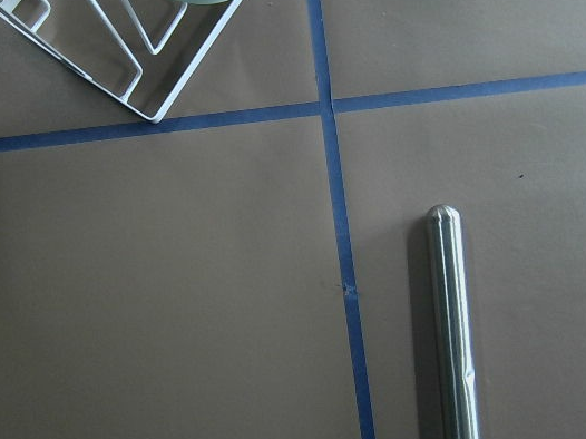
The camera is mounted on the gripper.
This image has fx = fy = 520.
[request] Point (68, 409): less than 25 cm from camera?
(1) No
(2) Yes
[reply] (1) No
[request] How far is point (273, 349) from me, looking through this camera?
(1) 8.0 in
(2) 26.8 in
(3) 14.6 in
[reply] (3) 14.6 in
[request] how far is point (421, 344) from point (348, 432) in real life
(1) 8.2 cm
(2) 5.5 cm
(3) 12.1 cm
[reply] (1) 8.2 cm
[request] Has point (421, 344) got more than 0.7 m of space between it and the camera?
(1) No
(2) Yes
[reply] (1) No
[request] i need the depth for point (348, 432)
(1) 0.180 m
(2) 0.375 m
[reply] (2) 0.375 m
